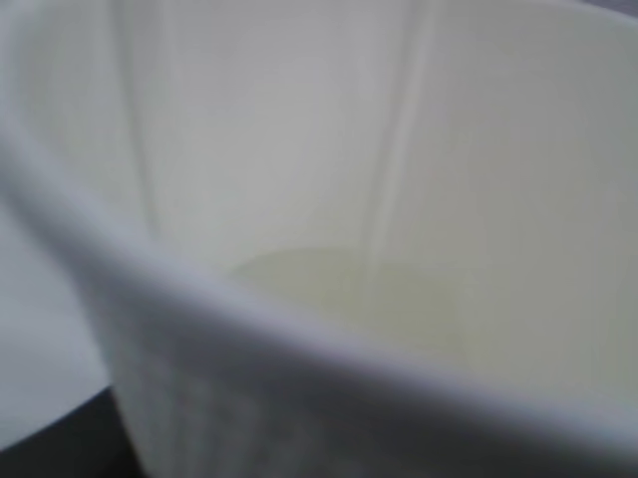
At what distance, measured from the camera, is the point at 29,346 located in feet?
0.739

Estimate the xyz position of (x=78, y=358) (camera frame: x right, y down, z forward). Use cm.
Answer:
(-10.9, 6.1, 22.4)

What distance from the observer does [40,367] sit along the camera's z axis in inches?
8.57

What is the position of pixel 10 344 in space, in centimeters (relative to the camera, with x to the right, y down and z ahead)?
(-14.0, 5.5, 22.5)

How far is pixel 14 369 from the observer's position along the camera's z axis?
0.708 feet

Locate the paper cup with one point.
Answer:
(329,199)

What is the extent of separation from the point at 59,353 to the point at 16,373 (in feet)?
0.059

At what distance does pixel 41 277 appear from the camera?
0.850ft

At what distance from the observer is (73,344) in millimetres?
230

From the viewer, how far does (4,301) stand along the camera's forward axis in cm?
24.2

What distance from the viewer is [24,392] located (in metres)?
0.210

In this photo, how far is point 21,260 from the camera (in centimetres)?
26.7
